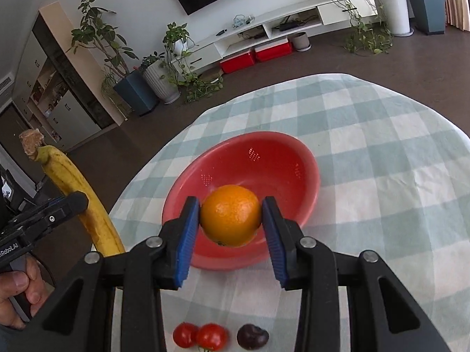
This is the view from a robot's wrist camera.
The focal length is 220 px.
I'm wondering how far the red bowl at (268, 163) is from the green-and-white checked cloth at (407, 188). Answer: 19.0 centimetres.
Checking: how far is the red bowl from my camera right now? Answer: 29.5 centimetres.
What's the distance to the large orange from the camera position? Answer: 10.8 centimetres.
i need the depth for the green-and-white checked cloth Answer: 18.2 centimetres.
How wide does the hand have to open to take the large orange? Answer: 3.3 centimetres.
